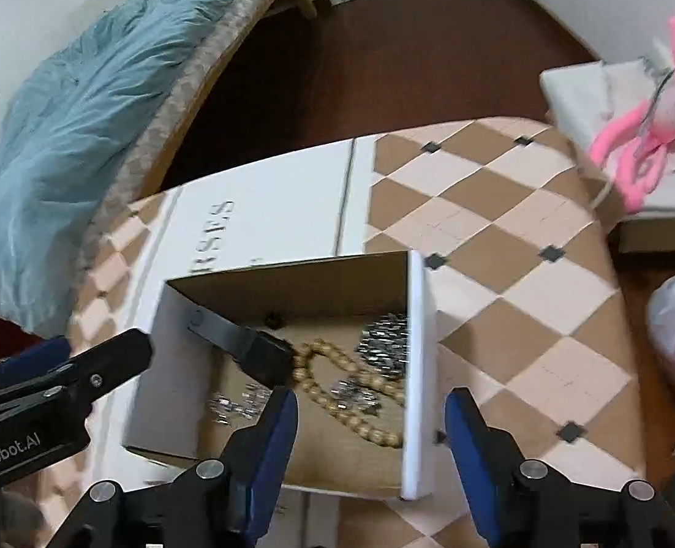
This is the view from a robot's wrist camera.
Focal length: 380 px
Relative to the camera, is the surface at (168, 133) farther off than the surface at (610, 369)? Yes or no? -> Yes
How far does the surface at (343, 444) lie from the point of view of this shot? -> That's 8.5 inches.
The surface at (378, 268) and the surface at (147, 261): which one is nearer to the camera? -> The surface at (378, 268), it seems.
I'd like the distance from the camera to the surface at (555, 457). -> It's 6.6 inches away.
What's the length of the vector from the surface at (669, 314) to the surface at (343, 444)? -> About 23.3 inches, straight-line.
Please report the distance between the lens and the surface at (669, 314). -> Somewhere near 17.5 inches.
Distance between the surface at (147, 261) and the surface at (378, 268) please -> Around 11.8 inches, point to point.
